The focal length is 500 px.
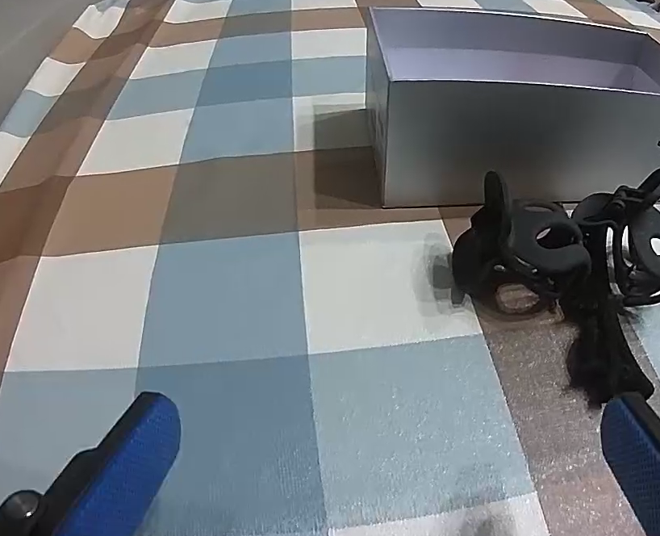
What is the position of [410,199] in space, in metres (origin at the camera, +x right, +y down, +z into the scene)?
(0.036, -0.031, 0.223)

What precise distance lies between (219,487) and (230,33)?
14.77 inches

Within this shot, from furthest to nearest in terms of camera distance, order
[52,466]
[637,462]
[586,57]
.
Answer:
1. [586,57]
2. [52,466]
3. [637,462]

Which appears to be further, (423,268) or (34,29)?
(34,29)

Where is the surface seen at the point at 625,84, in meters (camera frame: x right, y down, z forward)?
(0.191, -0.122, 0.268)

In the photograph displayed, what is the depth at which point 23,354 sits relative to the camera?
0.175 metres

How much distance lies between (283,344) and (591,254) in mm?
121

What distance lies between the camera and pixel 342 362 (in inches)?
6.74

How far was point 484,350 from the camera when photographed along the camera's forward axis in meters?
0.171

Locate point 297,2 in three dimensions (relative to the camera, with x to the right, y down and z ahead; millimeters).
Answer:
(-39, -267, 452)

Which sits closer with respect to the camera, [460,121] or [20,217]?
[460,121]

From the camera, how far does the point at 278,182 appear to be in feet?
0.797

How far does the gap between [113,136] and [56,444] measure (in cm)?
20.0

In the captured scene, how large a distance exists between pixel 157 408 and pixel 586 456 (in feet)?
0.427

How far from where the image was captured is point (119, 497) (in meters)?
0.083

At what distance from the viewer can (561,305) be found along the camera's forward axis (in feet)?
0.587

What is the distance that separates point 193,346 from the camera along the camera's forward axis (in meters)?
0.177

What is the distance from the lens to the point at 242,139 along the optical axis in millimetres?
272

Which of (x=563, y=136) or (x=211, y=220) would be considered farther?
(x=211, y=220)

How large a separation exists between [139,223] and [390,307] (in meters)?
0.126

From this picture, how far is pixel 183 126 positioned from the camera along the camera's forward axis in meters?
0.286

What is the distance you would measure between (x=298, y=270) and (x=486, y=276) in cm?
7.5

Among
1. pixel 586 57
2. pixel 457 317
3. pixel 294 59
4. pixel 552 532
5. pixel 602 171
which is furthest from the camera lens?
pixel 294 59
